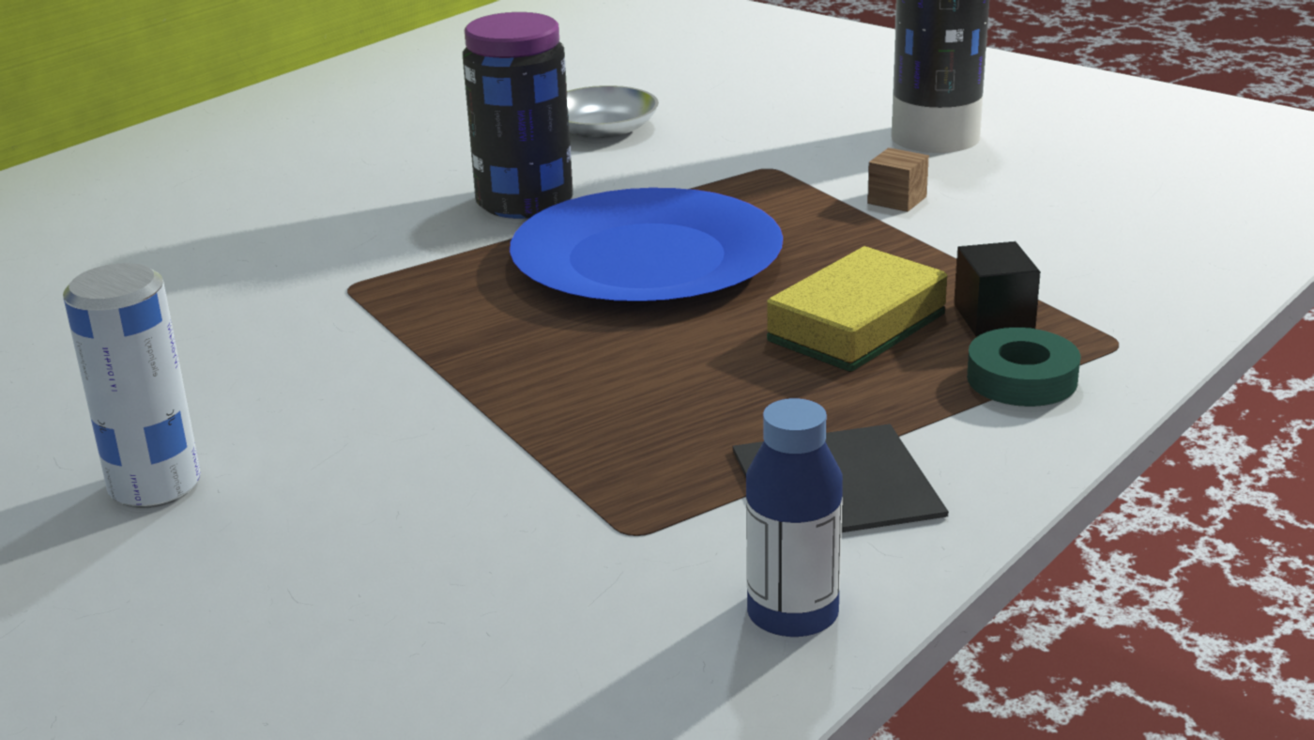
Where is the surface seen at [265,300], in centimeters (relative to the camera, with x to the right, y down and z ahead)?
(-28.0, -4.9, 118.4)

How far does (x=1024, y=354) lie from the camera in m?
1.056

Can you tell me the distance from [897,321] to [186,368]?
0.471 m

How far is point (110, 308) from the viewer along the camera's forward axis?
2.902ft

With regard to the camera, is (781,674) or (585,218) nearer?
(781,674)

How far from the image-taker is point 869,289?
109.5cm

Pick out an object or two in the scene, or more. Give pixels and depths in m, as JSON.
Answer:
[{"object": "block", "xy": [897, 179], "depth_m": 1.279}, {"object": "can", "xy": [132, 383], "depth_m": 0.908}]

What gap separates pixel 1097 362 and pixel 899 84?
1.334ft

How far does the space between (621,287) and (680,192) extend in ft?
0.507

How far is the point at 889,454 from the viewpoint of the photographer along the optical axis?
0.967m

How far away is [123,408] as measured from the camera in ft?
2.996

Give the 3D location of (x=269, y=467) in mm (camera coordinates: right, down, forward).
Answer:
(-230, 58, 985)

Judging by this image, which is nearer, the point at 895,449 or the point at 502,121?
the point at 895,449

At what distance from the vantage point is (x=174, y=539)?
92.1 centimetres

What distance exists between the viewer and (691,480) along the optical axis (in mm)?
956

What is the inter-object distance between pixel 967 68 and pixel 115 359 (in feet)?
2.486

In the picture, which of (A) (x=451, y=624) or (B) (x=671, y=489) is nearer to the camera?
(A) (x=451, y=624)

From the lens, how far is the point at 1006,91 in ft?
4.989
